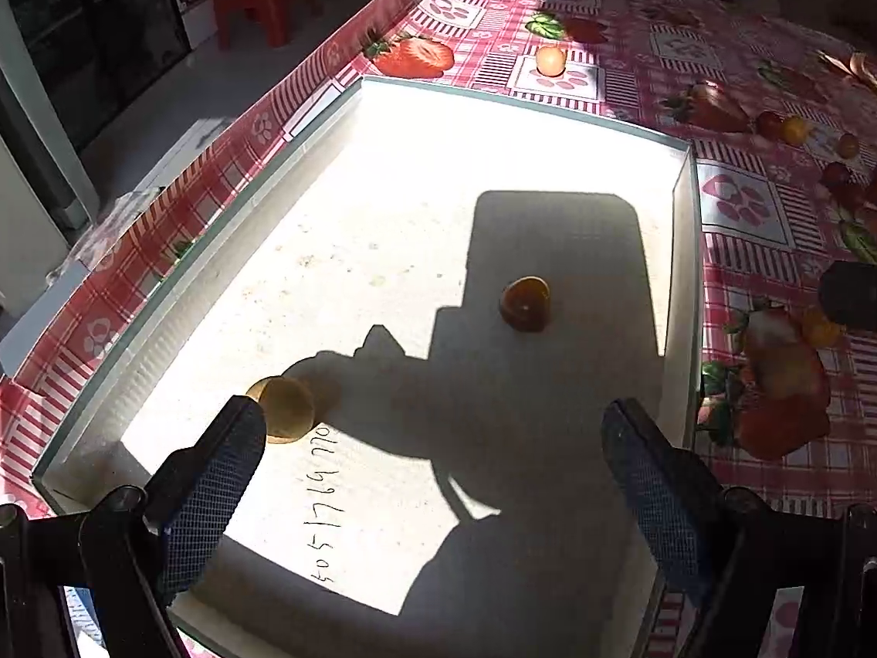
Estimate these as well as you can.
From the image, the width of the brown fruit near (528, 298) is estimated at 2.0 cm.
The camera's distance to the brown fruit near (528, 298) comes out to 18.4 cm.
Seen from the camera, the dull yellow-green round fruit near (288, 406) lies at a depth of 15.5 cm.
